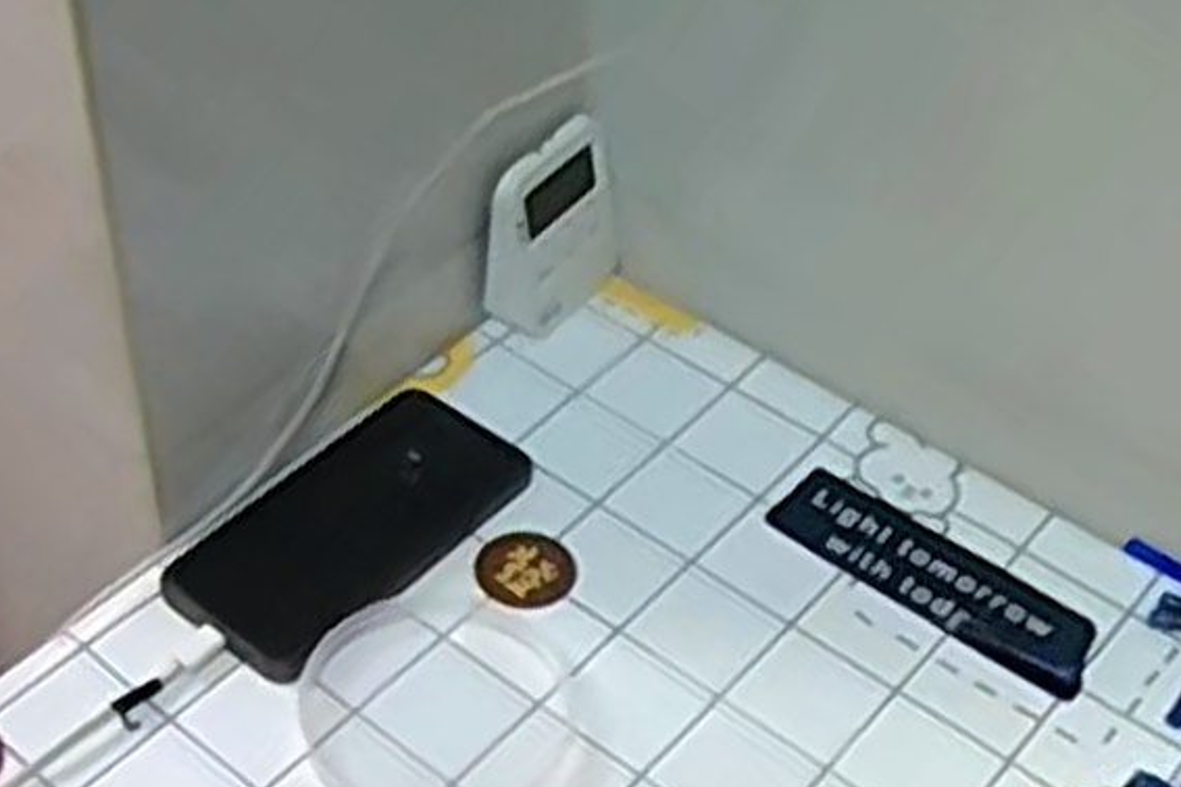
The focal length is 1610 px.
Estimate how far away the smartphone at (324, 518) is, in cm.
64.6
